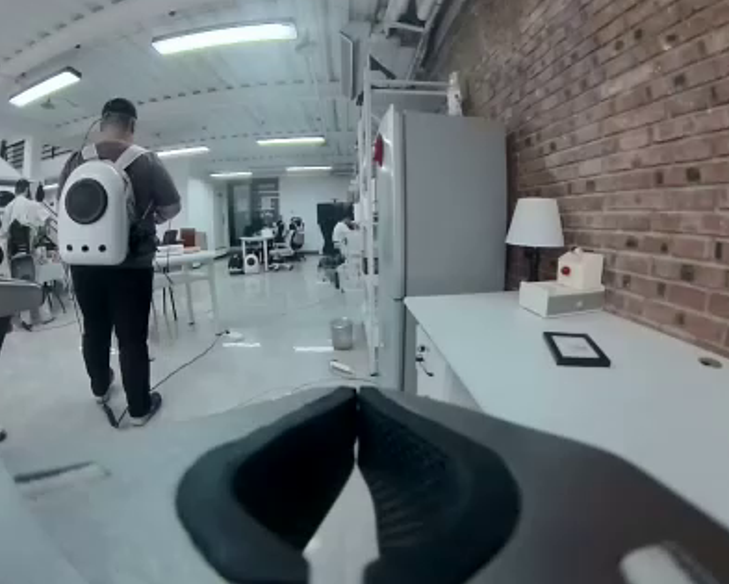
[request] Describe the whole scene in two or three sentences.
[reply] A gripper with dark jaws is in the foreground of a bright, open indoor workspace with a shiny floor and ceiling lights. On the right, a white desk holding a lamp, a small box with a red button and a black frame stands by a brick wall, next to a tall grey cabinet or fridge. On the left, a person wearing a backpack stands facing away, with tables, chairs and other people further back.
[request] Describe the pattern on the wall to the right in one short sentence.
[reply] It has rows of reddish-brown bricks with some darker bricks scattered among them.
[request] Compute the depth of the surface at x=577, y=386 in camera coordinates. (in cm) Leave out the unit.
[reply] 42.0
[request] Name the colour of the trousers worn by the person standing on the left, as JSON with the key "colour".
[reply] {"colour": "black"}
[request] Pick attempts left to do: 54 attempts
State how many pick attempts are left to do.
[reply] 54 attempts
